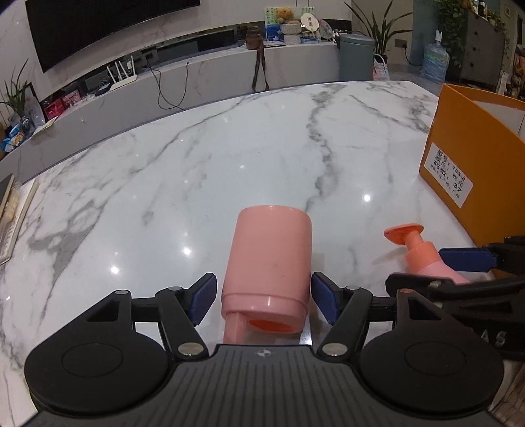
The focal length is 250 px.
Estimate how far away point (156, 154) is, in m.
0.334
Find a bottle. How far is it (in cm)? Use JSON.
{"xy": [423, 259], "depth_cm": 14.7}
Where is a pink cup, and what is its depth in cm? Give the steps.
Pixel: (269, 256)
Endpoints: (225, 273), (310, 277)
Size in pixels = √((310 − 225)² + (277 − 273)²) = 85 px
Real size ≈ 4.9 cm
Depth = focal length × real size / size in pixels = 250 × 4.9 / 85 = 14.4 cm
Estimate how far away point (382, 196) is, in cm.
23.3
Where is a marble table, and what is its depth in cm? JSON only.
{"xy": [230, 158], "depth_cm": 30.2}
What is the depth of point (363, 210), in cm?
22.4
